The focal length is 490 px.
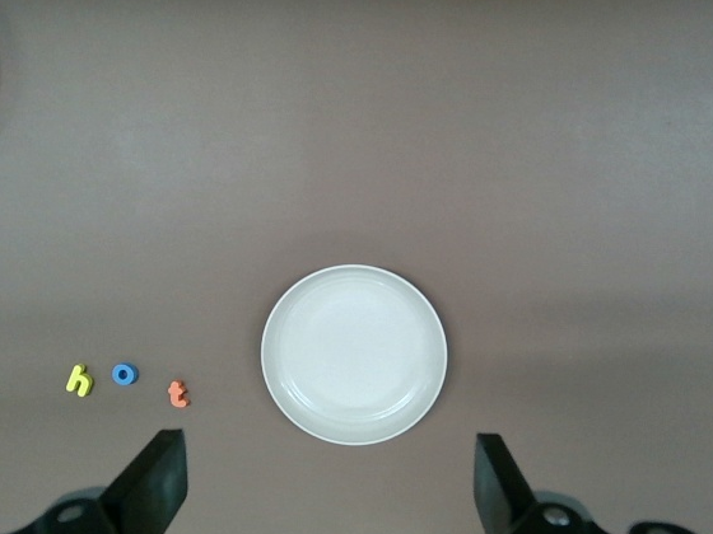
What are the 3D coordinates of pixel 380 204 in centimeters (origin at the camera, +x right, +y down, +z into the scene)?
(2.5, -6.7, 52.6)

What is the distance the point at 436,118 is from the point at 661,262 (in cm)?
28.4

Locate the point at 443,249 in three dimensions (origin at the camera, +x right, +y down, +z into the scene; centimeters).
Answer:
(9.3, -1.9, 52.7)

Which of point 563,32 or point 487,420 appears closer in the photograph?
point 563,32

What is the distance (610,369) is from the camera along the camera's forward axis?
0.529 meters

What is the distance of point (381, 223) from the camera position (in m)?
0.528

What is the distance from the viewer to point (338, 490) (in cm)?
56.8

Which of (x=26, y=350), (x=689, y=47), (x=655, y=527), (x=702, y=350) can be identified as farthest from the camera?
(x=26, y=350)

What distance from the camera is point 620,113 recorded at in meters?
0.497

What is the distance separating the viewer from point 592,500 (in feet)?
1.798

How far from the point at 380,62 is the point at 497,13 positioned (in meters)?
0.128

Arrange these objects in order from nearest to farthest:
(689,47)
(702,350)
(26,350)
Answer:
(689,47), (702,350), (26,350)

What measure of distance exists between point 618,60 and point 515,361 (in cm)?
33.1

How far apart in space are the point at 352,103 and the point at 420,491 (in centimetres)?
43.8

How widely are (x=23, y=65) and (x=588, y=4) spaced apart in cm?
59.8

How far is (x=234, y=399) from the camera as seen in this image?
56.4 cm

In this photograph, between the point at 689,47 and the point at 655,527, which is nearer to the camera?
the point at 655,527

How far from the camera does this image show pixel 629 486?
0.543 metres

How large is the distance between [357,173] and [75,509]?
1.465 feet

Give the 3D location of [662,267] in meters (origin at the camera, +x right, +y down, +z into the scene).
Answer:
(0.325, 0.001, 0.513)

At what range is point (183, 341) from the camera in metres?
0.560

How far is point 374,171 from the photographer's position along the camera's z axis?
0.522m
